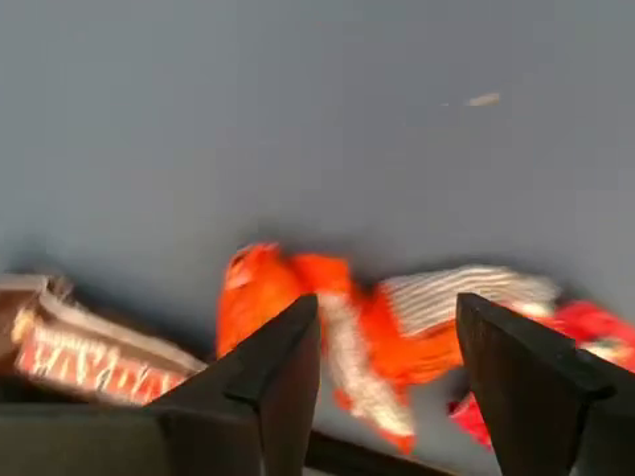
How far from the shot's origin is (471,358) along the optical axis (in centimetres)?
9.2

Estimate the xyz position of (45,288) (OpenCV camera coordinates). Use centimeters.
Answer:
(-9.1, 1.7, 14.9)

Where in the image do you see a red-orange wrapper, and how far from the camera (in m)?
[356,324], 0.142 m

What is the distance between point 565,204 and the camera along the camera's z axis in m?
0.135

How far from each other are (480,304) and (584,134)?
0.070m

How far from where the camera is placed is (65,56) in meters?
0.118

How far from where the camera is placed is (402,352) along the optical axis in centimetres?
14.4

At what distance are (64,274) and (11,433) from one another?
0.450 feet

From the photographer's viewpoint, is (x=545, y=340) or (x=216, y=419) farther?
(x=545, y=340)

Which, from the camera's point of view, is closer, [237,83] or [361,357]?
[237,83]

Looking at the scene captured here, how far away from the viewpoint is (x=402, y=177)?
0.434 ft

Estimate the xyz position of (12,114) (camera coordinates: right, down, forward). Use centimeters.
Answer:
(-8.7, -3.5, 12.8)

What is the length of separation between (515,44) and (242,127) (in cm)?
7.8

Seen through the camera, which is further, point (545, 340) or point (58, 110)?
point (58, 110)

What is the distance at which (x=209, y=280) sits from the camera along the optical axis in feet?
0.515

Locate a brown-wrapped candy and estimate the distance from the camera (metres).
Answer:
[66,349], 0.152 metres

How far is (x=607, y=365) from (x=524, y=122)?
0.263 feet

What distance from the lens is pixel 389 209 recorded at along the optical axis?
138 mm

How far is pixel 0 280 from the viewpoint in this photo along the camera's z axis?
5.87 inches
